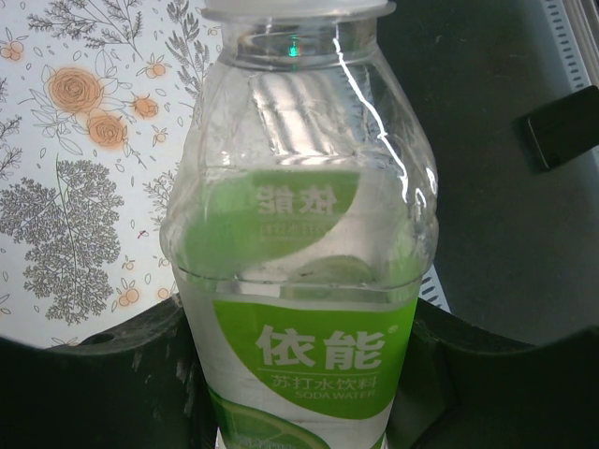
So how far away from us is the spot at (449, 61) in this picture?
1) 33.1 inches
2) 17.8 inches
2)
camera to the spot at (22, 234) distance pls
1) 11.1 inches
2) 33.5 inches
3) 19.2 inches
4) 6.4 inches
1)
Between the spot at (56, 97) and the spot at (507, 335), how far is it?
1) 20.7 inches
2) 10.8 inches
1)
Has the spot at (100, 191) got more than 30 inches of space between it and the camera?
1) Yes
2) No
2)
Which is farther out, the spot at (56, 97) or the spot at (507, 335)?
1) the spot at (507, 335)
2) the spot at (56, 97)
1)
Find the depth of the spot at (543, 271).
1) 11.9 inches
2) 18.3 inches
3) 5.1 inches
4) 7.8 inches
2)
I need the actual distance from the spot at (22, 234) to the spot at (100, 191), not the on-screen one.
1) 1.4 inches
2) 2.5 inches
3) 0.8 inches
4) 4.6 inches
2)
